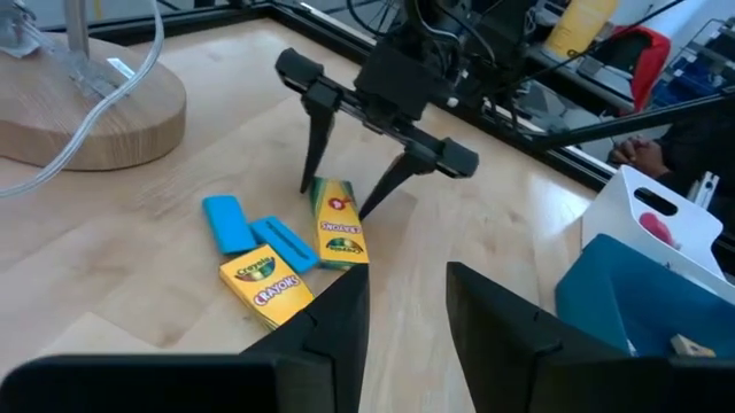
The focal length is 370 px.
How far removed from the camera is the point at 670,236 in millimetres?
378

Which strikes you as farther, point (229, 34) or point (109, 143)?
point (229, 34)

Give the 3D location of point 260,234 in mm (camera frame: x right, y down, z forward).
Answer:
(-77, 17, 261)

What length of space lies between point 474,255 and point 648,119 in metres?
0.391

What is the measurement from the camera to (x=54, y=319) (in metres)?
0.184

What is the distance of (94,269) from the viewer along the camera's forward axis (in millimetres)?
210

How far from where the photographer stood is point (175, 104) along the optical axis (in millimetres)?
294

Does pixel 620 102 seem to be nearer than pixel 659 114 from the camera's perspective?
No

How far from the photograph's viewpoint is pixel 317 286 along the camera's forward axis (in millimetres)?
260

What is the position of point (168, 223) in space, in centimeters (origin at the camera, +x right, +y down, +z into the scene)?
(-13.7, 0.9, 25.1)

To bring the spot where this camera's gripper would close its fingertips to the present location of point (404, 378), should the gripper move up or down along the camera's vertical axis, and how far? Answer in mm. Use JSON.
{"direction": "down", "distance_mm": 87}

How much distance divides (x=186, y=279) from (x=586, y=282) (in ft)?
1.006

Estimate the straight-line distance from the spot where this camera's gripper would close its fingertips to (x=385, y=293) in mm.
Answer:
175

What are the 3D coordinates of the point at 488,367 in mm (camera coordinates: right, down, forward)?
(24, 33, 76)

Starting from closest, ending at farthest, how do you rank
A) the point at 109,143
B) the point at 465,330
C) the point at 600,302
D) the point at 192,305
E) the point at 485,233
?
the point at 465,330, the point at 192,305, the point at 109,143, the point at 600,302, the point at 485,233

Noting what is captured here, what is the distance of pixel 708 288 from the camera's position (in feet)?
1.094

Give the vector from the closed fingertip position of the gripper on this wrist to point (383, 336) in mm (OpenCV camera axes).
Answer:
(-2, 66, 141)

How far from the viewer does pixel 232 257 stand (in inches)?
9.85

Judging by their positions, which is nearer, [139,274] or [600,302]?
[139,274]

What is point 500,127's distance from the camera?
607 mm

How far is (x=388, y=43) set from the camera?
0.947 feet

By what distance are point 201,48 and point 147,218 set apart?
0.963 feet

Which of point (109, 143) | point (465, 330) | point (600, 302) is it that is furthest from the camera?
point (600, 302)

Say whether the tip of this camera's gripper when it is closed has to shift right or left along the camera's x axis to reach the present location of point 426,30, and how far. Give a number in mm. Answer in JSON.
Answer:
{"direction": "right", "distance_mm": 30}

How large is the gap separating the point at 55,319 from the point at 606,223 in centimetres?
48.8

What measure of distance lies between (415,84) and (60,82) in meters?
0.251

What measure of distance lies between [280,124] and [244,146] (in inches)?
2.49
